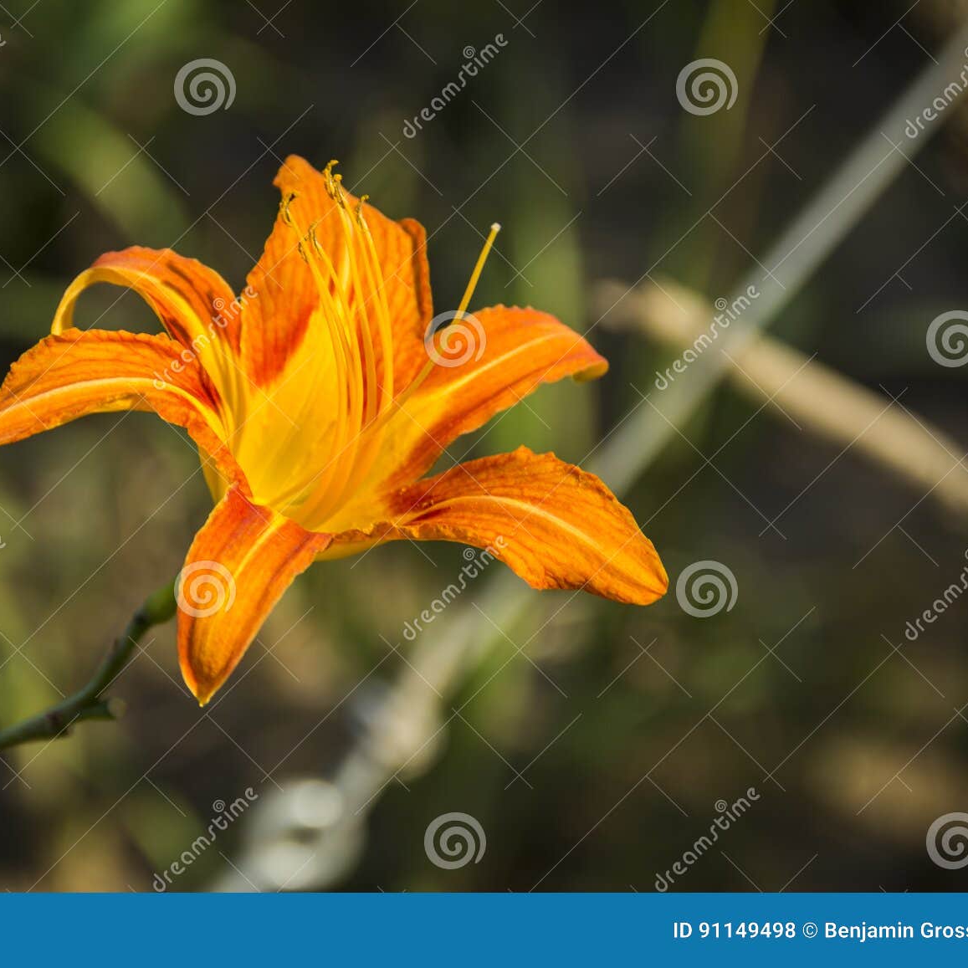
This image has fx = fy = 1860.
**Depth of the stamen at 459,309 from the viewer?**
Measured from the camera, the stamen at 459,309 is 29.0 centimetres away.

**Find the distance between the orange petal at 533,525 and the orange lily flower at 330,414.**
In the real scene, the orange petal at 533,525 and the orange lily flower at 330,414 are separated by 4.3 centimetres, point to point.

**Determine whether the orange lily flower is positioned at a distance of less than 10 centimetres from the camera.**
Nope

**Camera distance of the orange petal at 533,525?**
The image puts the orange petal at 533,525 at a depth of 26.2 centimetres.

